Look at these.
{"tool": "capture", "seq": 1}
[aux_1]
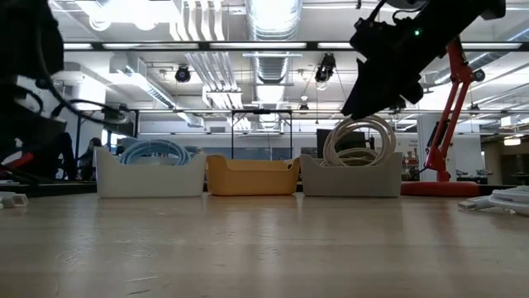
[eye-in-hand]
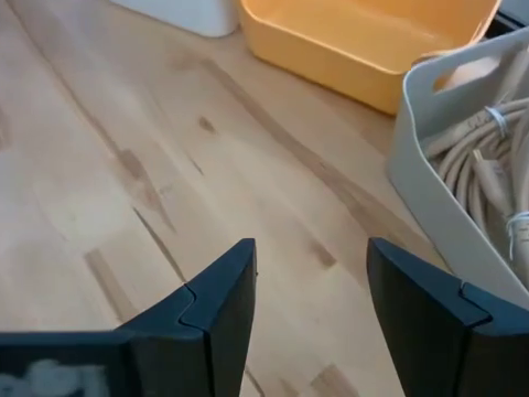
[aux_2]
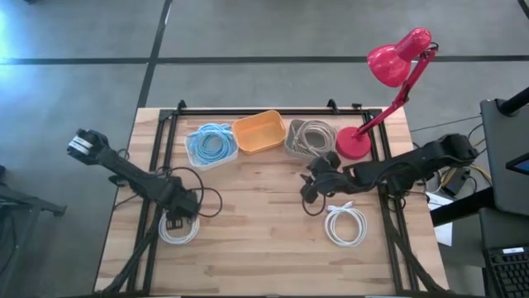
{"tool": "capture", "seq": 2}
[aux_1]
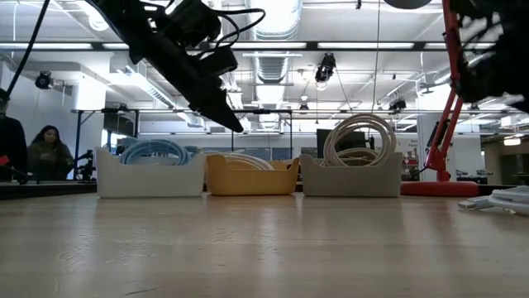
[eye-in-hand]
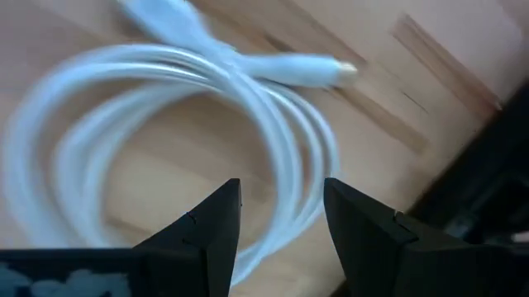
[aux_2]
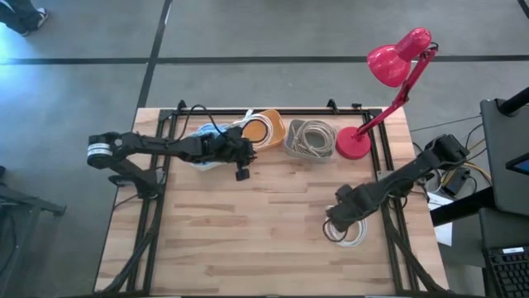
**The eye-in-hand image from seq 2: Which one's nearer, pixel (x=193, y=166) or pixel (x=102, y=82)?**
pixel (x=102, y=82)

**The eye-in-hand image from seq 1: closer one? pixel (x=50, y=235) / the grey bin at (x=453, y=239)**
grey bin at (x=453, y=239)

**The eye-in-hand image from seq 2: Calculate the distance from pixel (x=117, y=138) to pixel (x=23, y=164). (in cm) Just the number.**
4.8

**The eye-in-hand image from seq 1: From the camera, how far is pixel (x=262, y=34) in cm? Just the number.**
29.0

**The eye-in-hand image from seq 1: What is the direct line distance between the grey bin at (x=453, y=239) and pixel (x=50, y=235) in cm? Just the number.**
26.6

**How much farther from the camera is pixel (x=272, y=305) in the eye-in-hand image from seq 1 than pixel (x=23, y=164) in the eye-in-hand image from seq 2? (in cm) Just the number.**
9.2

